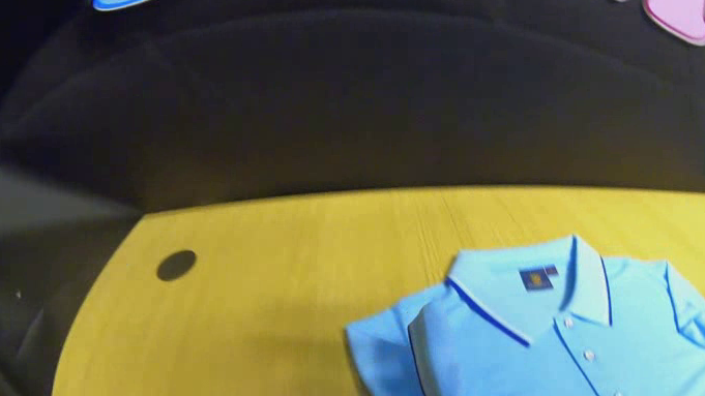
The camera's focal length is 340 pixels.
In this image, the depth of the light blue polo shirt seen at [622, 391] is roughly 13.4 cm.
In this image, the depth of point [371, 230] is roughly 35.8 cm.
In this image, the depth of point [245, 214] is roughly 41.9 cm.
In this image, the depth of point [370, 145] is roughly 36.7 cm.
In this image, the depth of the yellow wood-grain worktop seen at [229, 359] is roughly 22.2 cm.
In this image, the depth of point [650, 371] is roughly 13.9 cm.
